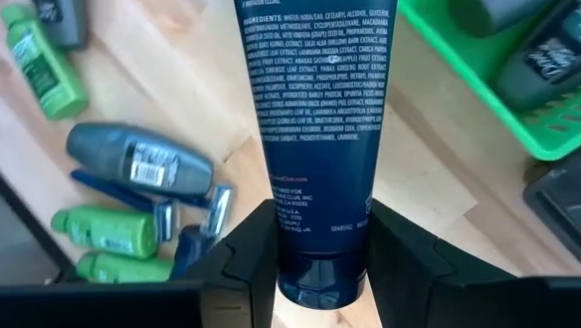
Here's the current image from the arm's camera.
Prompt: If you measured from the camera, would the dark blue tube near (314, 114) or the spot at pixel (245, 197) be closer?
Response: Closer: the dark blue tube near (314, 114)

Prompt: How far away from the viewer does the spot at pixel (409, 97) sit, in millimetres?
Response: Its depth is about 215 millimetres.

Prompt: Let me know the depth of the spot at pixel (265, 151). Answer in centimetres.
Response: Its depth is about 8.9 centimetres.

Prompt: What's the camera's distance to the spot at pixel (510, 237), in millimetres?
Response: The camera is 210 millimetres from the spot at pixel (510, 237).

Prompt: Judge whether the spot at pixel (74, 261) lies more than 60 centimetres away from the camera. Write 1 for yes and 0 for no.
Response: 0

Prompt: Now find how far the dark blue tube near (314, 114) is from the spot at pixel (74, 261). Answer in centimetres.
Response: About 34.3 centimetres apart.

